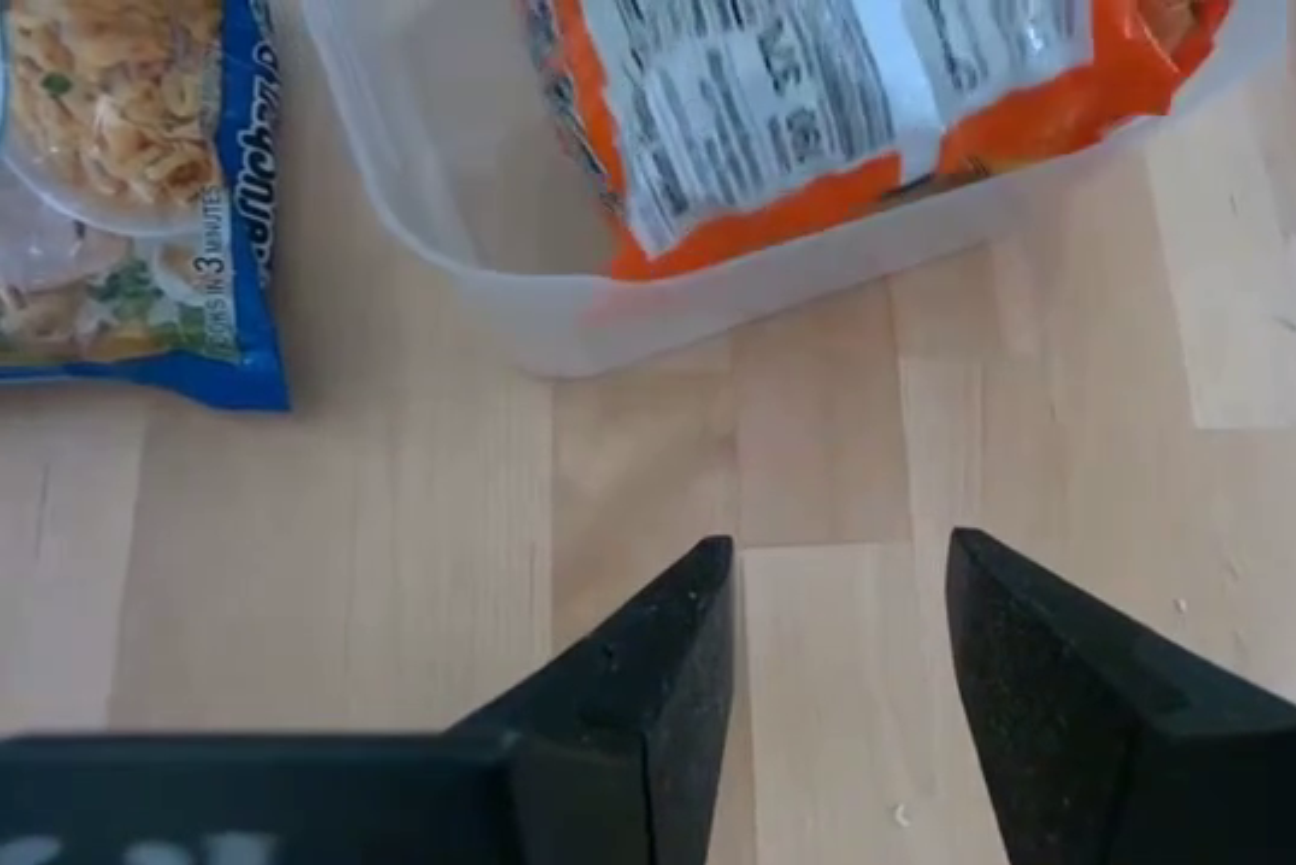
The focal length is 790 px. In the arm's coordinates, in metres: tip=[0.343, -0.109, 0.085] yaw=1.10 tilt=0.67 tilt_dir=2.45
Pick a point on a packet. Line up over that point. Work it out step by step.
Packet: pixel (136, 92)
Spot straight below the gripper: (742, 609)
Error right in the image: about -0.142 m
Error up in the image: about 0.106 m
Image right, in the arm's axes = (cos(yaw), sin(yaw)) = (cos(1.10), sin(1.10)) = (0.454, 0.891)
Image up, in the arm's axes = (-sin(yaw), cos(yaw)) = (-0.891, 0.454)
Move = error right * image right + error up * image up = -0.142 * (0.454, 0.891) + 0.106 * (-0.891, 0.454) = (-0.159, -0.078) m
New position = tip + move = (0.343, -0.109) + (-0.159, -0.078) = (0.184, -0.187) m
Distance to move = sqrt((-0.159)^2 + (-0.078)^2) = 0.177 m
Lined up before moving (within 0.02 m)? 0.177 >= 0.02, so no
